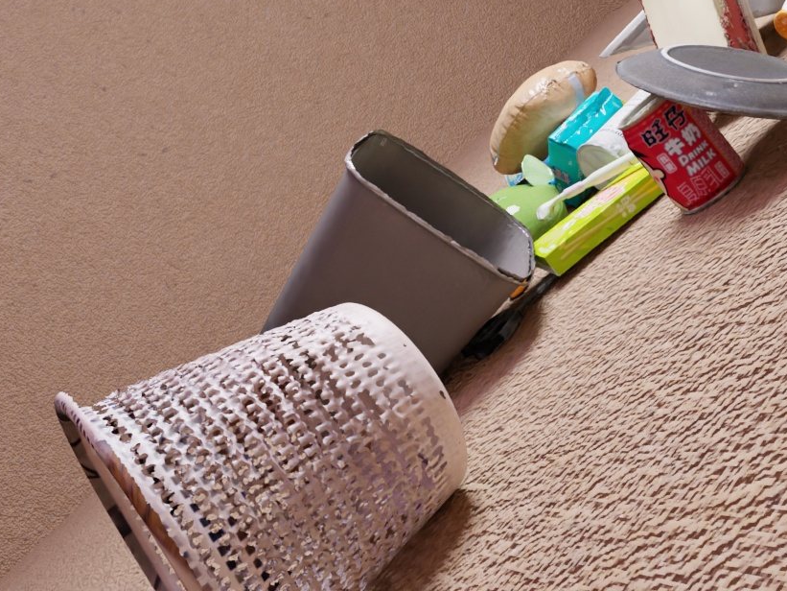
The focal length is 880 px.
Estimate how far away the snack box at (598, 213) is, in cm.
86.7
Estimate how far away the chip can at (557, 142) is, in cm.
121.9
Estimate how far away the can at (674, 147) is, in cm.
73.0
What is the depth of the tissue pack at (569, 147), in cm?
103.5
